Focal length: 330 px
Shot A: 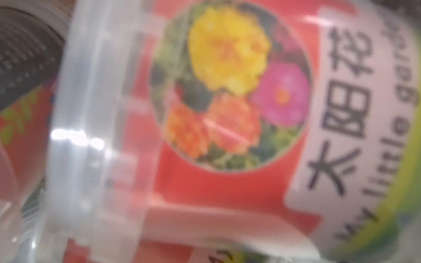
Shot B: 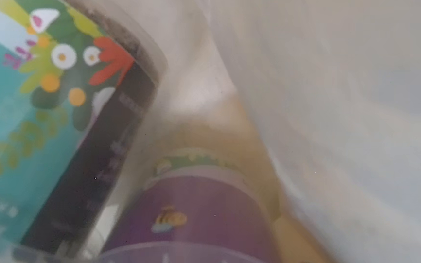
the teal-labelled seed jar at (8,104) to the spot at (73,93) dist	0.016 m
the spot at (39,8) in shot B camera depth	0.083 m
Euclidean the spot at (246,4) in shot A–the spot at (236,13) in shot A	0.003 m
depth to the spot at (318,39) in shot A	0.063 m
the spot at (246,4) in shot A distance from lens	0.061 m
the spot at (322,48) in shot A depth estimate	0.063 m
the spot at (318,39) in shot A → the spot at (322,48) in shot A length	0.002 m
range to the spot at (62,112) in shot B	0.086 m
